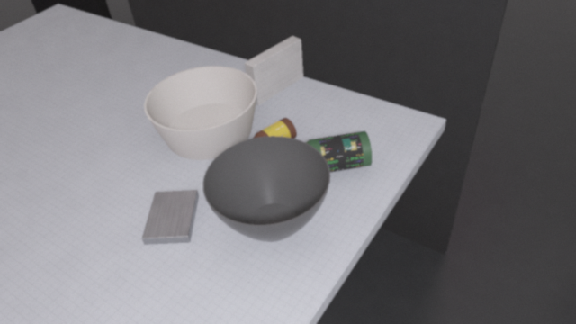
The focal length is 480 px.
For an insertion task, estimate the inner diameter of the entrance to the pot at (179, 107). 0.203m
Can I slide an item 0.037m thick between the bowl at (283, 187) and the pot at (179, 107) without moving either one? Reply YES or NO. YES
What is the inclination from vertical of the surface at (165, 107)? 14 degrees
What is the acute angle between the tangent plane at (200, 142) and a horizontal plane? 76 degrees
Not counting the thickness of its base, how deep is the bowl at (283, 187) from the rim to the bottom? 0.100m
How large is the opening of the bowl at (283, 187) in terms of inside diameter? 0.182m
